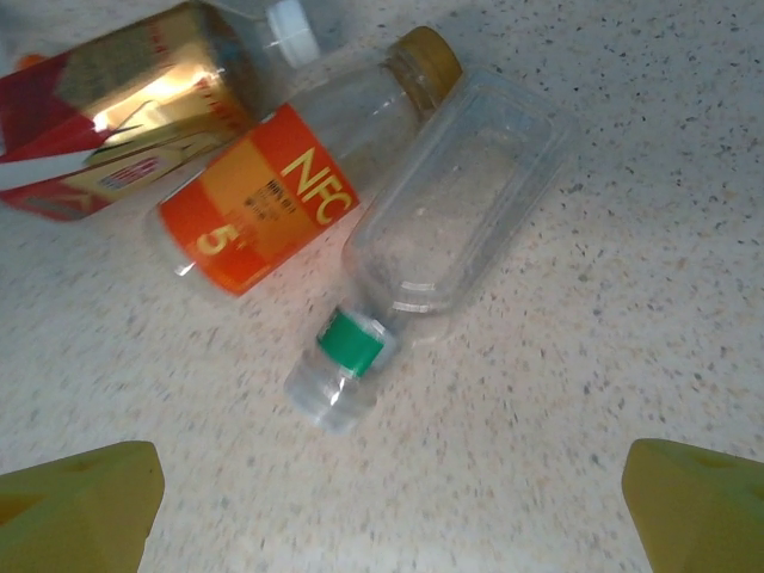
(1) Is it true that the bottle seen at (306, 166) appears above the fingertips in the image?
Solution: yes
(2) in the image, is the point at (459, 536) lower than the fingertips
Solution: yes
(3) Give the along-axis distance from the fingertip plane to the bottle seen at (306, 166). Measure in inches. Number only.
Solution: 5.2
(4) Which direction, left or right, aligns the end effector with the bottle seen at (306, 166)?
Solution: left
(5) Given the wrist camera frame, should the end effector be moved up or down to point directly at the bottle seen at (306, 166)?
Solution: up
